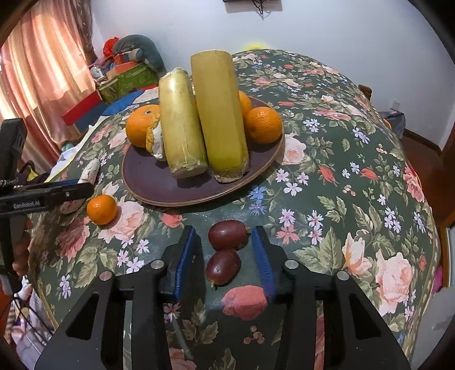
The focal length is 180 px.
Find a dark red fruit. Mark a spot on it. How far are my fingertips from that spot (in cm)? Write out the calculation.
Where the fingertips would meet: pixel (223, 237), depth ≈ 12.9 cm
Dark red fruit: pixel (228, 234), depth ≈ 11.2 cm
Ahead = object depth - fingertip depth = 11.2 - 12.9 = -1.7 cm
Right of the fingertips ≈ 0.3 cm
Down from the fingertips ≈ -0.7 cm
Distance = √(ahead² + right² + down²) = √((-1.7)² + 0.3² + (-0.7)²) = 1.9 cm
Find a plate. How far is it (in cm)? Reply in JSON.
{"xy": [147, 178], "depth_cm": 18.0}
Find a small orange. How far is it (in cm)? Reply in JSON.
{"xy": [101, 208], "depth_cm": 13.6}
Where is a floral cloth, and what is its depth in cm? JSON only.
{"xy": [341, 199], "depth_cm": 12.7}
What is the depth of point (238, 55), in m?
0.459
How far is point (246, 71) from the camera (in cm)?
39.5
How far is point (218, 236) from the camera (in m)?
0.113
